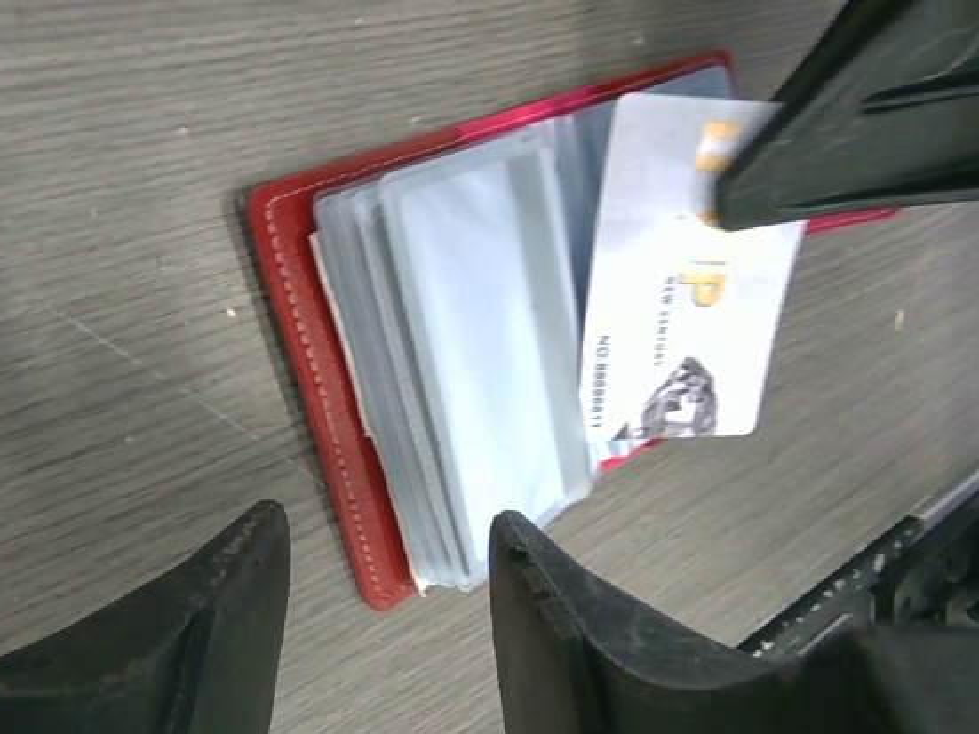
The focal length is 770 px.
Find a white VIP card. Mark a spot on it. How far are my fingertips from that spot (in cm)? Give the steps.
Where the fingertips would meet: at (384, 524), depth ~ 14.9 cm
White VIP card: at (688, 279), depth ~ 19.8 cm
Forward = object depth - fingertip depth = 19.8 - 14.9 = 4.9 cm
Right of the fingertips ~ 7.8 cm
Down from the fingertips ~ -5.7 cm
Straight-line distance = sqrt(forward**2 + right**2 + down**2) = sqrt(4.9**2 + 7.8**2 + (-5.7)**2) = 10.8 cm
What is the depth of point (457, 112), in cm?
17.9
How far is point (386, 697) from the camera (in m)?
0.201
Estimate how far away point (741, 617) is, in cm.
28.9
